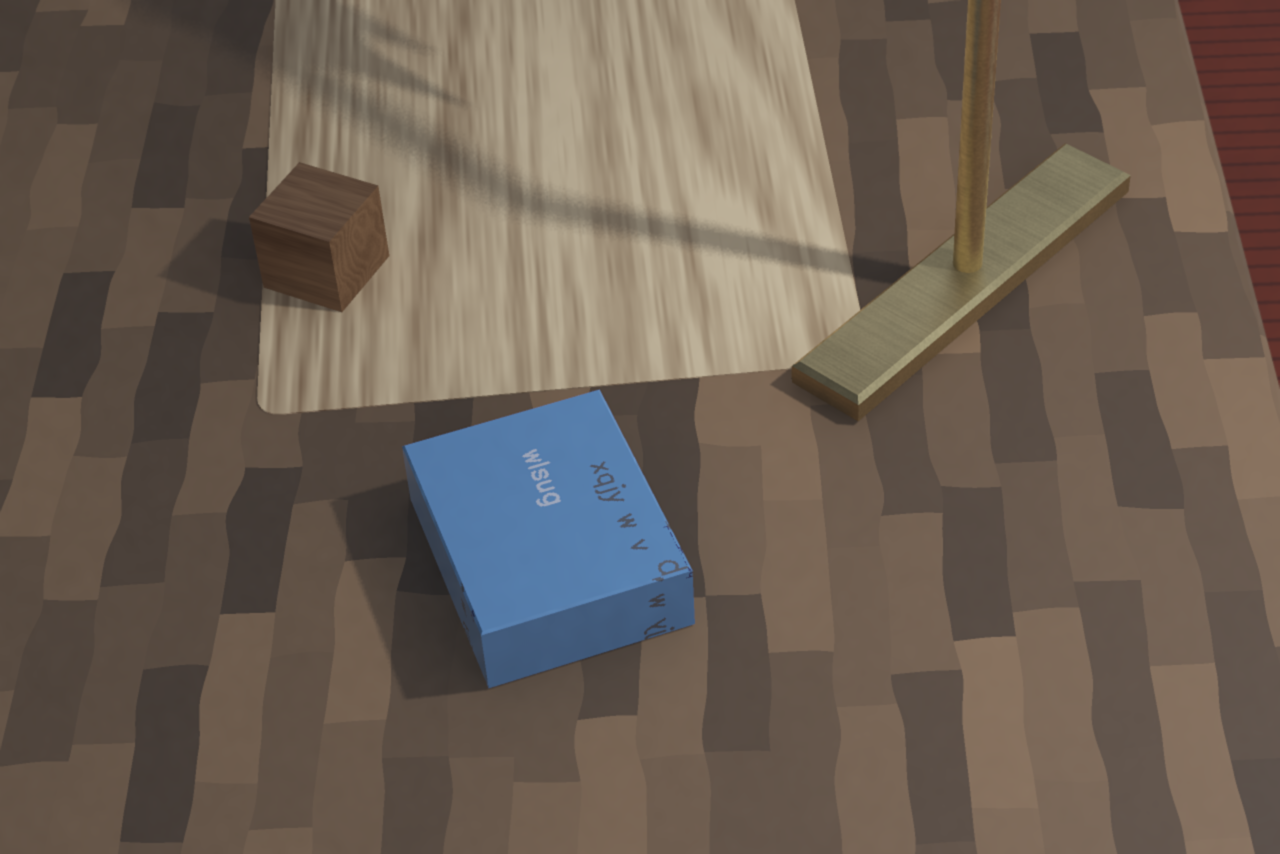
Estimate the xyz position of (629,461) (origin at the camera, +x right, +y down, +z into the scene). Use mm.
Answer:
(-3, 11, 795)

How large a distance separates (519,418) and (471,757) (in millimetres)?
123

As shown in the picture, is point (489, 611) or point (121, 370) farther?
point (121, 370)

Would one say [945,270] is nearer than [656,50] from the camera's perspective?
Yes

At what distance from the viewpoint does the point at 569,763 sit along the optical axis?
745 mm

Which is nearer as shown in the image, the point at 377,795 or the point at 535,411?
the point at 377,795

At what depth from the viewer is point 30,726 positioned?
765mm

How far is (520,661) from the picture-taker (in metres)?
0.76

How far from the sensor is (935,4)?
101.1 centimetres

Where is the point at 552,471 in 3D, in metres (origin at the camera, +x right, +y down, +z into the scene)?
(-0.029, 0.014, 0.794)

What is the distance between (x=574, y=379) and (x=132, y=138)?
0.23 m

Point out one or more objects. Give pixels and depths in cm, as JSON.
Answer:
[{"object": "cube", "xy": [320, 236], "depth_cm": 87.1}]

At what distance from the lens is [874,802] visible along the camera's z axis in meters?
0.73

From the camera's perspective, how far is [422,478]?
0.79m

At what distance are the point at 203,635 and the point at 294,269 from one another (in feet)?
0.53

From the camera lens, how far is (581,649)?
769 millimetres

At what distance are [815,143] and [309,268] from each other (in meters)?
0.21

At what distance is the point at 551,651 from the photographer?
2.508 ft
